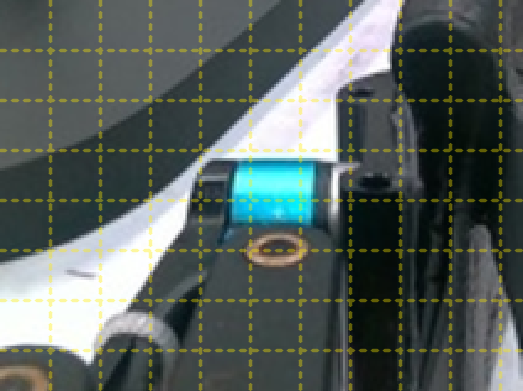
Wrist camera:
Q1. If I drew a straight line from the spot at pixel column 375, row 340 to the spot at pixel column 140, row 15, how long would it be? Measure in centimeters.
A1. about 24.3cm

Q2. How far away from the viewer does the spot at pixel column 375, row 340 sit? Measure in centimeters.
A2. about 8.7cm

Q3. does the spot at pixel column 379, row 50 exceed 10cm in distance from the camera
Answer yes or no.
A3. yes

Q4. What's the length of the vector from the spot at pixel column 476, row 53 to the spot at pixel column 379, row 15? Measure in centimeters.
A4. about 21.3cm

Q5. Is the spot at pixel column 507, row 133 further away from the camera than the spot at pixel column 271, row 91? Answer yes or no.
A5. no

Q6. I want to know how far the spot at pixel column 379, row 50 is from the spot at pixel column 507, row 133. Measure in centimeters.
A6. about 19.1cm

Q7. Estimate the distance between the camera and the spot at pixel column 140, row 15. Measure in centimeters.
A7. about 30.5cm

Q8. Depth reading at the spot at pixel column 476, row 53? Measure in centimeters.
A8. about 8.6cm

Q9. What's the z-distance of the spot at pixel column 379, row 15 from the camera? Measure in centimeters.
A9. about 29.1cm

